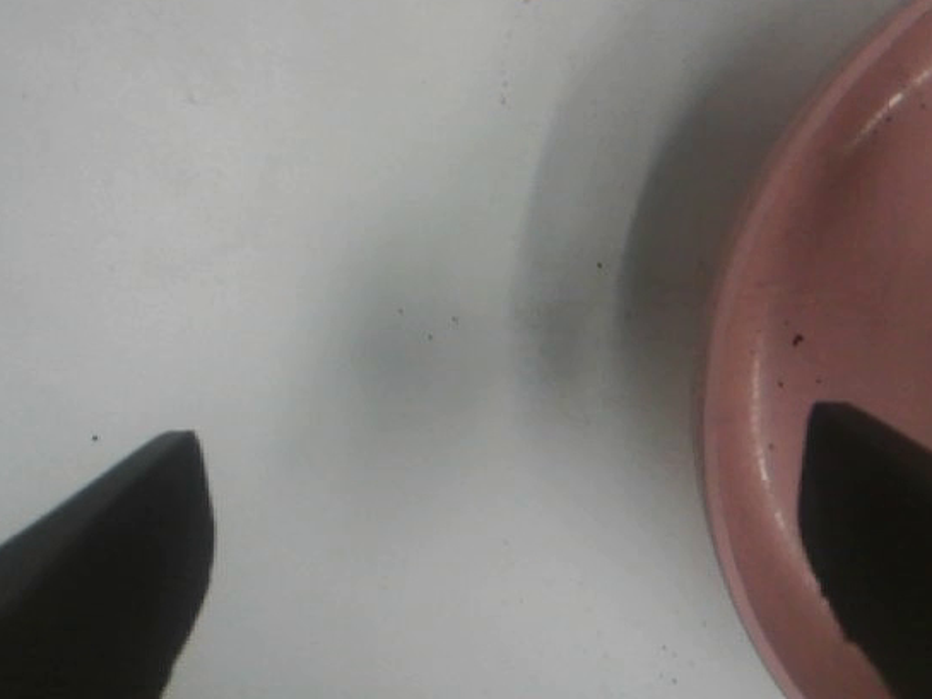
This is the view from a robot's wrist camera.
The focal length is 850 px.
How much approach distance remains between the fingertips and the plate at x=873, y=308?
Approximately 7.4 centimeters
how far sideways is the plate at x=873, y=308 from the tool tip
Right: 8.8 centimeters
